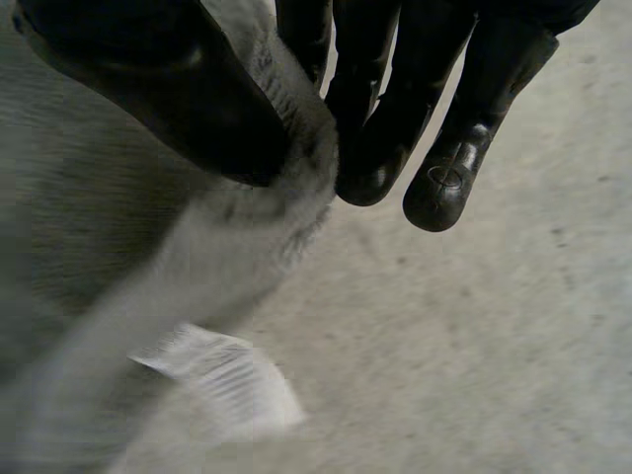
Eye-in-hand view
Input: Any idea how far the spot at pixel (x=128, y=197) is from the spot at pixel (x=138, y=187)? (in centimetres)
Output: 1.8 cm
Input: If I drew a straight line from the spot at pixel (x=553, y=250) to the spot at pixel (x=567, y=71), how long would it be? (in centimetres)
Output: 31.4 cm
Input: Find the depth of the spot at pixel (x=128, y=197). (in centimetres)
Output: 51.4 cm
